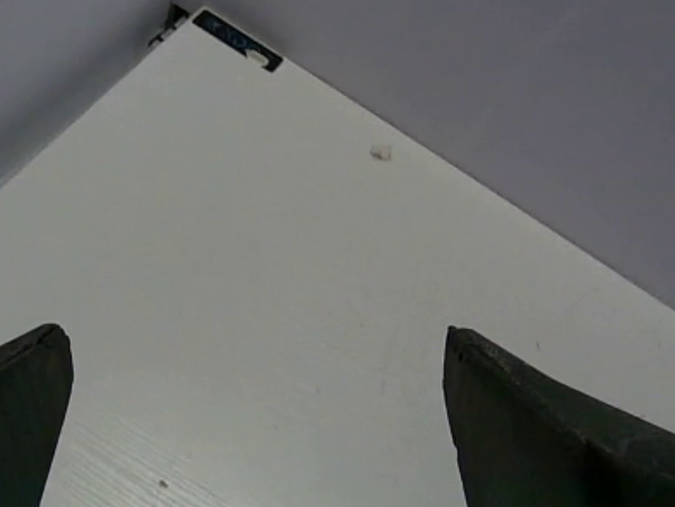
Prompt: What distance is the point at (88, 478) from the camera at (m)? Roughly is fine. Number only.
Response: 0.46

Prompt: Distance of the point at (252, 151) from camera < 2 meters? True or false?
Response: true

